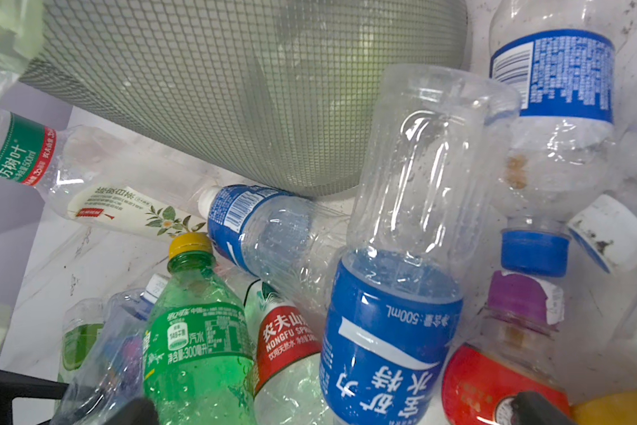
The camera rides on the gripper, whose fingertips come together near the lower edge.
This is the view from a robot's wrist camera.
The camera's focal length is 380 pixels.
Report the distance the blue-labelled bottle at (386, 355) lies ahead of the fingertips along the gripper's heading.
Roughly 6.5 cm
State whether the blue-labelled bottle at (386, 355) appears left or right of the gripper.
Right
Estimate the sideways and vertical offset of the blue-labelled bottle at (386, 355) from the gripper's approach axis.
Right 2.8 cm, then down 5.4 cm
